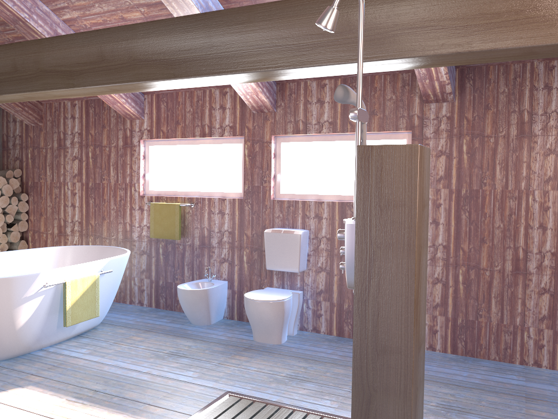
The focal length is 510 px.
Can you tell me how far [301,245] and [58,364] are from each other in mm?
2087

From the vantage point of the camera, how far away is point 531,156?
3.73m

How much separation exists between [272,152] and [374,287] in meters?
2.72

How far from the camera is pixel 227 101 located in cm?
484

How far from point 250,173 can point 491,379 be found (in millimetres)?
2591

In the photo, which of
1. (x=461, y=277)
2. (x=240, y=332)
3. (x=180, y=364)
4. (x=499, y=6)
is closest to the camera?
(x=499, y=6)

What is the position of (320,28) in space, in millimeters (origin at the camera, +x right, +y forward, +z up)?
(233, 2888, 1020)

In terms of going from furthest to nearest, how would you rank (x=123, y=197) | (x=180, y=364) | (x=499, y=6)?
(x=123, y=197) > (x=180, y=364) > (x=499, y=6)

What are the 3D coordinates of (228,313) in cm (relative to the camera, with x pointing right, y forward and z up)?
(-49, 493, -100)

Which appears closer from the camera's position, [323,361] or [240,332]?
[323,361]

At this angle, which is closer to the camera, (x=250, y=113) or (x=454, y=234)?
(x=454, y=234)

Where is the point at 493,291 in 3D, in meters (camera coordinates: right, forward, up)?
(1.61, 3.88, -0.61)

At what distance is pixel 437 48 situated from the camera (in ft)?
8.61

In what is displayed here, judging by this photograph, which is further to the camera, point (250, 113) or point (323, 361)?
point (250, 113)

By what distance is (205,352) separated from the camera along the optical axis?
3962mm

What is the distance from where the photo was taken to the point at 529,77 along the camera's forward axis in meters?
3.71

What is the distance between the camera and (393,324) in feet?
6.92

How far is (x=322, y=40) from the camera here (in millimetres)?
2888

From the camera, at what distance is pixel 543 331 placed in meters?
3.74

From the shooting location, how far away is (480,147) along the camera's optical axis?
3.88m

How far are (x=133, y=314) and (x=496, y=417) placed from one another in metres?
3.41

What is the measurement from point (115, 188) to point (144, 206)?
0.45 m

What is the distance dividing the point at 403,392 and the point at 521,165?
234 centimetres
